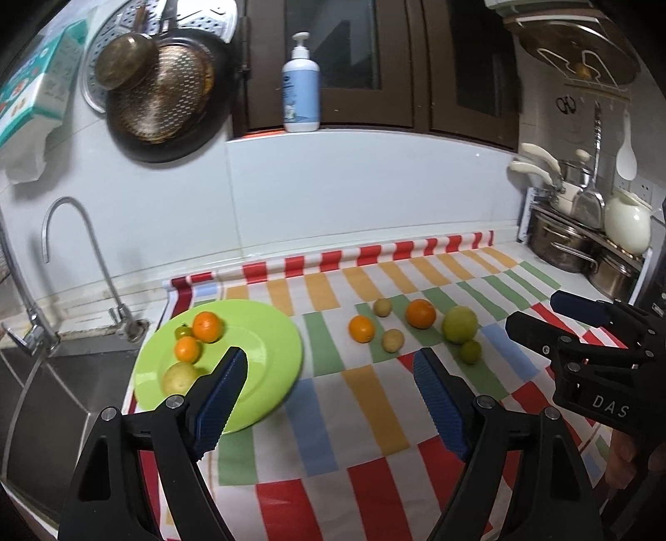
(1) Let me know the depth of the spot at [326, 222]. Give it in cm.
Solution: 44.9
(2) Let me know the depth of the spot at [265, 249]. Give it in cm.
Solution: 44.3
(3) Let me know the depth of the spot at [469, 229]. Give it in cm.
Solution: 53.9
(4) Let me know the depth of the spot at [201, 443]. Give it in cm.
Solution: 6.1
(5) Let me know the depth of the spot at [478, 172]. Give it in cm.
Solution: 47.4
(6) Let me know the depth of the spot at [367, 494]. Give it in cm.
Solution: 15.7
